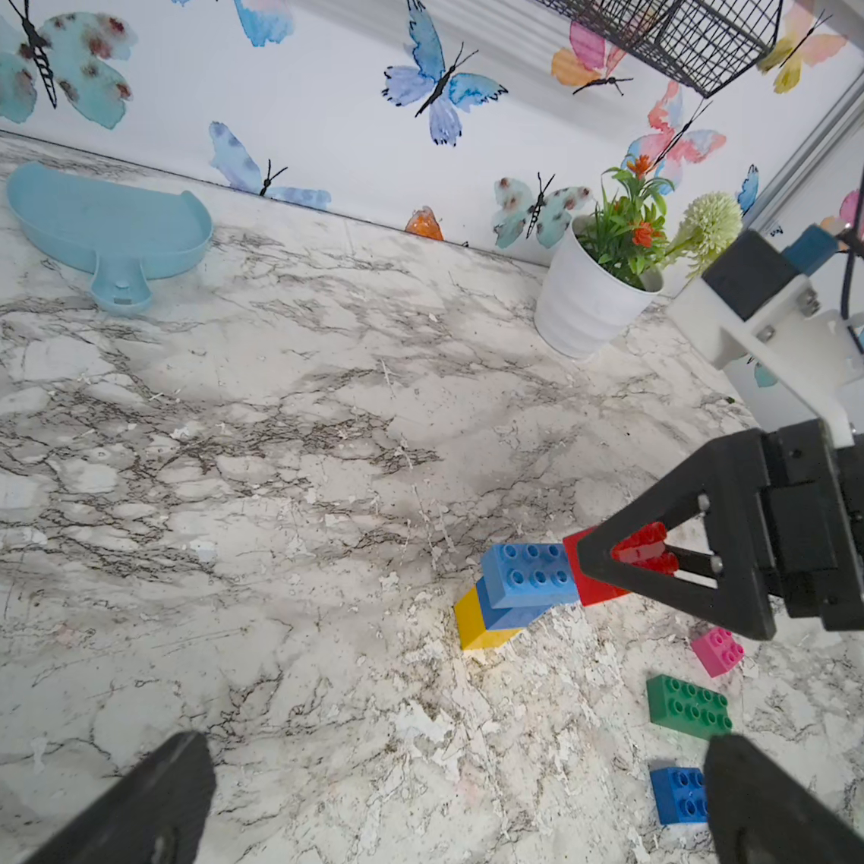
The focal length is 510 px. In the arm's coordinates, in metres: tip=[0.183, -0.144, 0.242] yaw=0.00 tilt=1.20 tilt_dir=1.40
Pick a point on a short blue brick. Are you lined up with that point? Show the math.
Short blue brick: at (676, 783)
Spot straight below the gripper: (264, 857)
Offset right in the image ≈ 0.264 m
Offset up in the image ≈ 0.045 m
Image right, in the arm's axes = (cos(yaw), sin(yaw)) = (cos(0.00), sin(0.00)) = (1.000, 0.000)
Image up, in the arm's axes = (-sin(yaw), cos(yaw)) = (0.000, 1.000)
Move = offset right × image right + offset up × image up = 0.264 × (1.000, 0.000) + 0.045 × (0.000, 1.000) = (0.264, 0.045) m
New position = tip + move = (0.183, -0.144) + (0.264, 0.045) = (0.447, -0.099) m
Distance to move = √(0.264² + 0.045²) = 0.268 m
Lined up (within 0.02 m)? 0.268 ≥ 0.02, so no
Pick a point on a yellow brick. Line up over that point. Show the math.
Yellow brick: at (479, 637)
Spot straight below the gripper: (264, 857)
Offset right in the image ≈ 0.113 m
Offset up in the image ≈ 0.116 m
Image right, in the arm's axes = (cos(yaw), sin(yaw)) = (cos(0.00), sin(0.00)) = (1.000, 0.000)
Image up, in the arm's axes = (-sin(yaw), cos(yaw)) = (0.000, 1.000)
Move = offset right × image right + offset up × image up = 0.113 × (1.000, 0.000) + 0.116 × (0.000, 1.000) = (0.113, 0.116) m
New position = tip + move = (0.183, -0.144) + (0.113, 0.116) = (0.296, -0.028) m
Distance to move = √(0.113² + 0.116²) = 0.162 m
Lined up to begin with (within 0.02 m)? 0.162 ≥ 0.02, so no
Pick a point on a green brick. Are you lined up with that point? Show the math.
Green brick: at (686, 707)
Spot straight below the gripper: (264, 857)
Offset right in the image ≈ 0.291 m
Offset up in the image ≈ 0.094 m
Image right, in the arm's axes = (cos(yaw), sin(yaw)) = (cos(0.00), sin(0.00)) = (1.000, 0.000)
Image up, in the arm's axes = (-sin(yaw), cos(yaw)) = (0.000, 1.000)
Move = offset right × image right + offset up × image up = 0.291 × (1.000, 0.000) + 0.094 × (0.000, 1.000) = (0.291, 0.094) m
New position = tip + move = (0.183, -0.144) + (0.291, 0.094) = (0.474, -0.050) m
Distance to move = √(0.291² + 0.094²) = 0.306 m
Lined up (within 0.02 m)? 0.306 ≥ 0.02, so no
